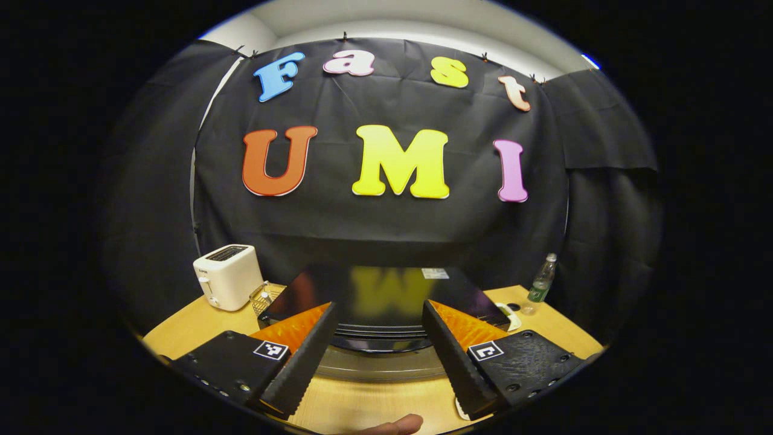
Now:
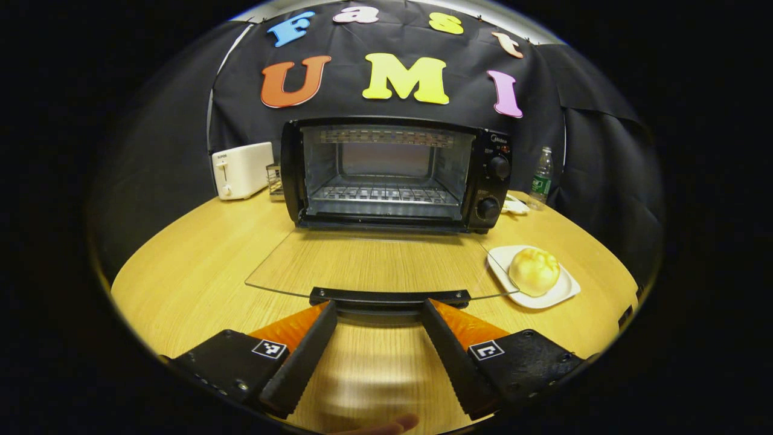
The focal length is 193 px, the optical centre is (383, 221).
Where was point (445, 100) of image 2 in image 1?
[445, 193]
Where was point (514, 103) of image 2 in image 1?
[519, 182]
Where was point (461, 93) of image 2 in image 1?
[463, 179]
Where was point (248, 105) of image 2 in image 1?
[230, 184]
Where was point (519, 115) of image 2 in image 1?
[524, 197]
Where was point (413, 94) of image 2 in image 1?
[409, 188]
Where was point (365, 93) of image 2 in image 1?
[354, 187]
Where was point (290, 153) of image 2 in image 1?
hidden
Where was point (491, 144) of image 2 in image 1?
hidden
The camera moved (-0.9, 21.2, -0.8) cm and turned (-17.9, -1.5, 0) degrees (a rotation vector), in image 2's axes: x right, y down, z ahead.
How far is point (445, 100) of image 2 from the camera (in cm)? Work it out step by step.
Same point in image 1: (445, 193)
Lens distortion: too large to triangulate
Depth by eye ~ 52.7 cm
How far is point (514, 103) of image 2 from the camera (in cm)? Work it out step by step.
Same point in image 1: (519, 182)
Lens distortion: too large to triangulate
Depth by eye ~ 49.7 cm
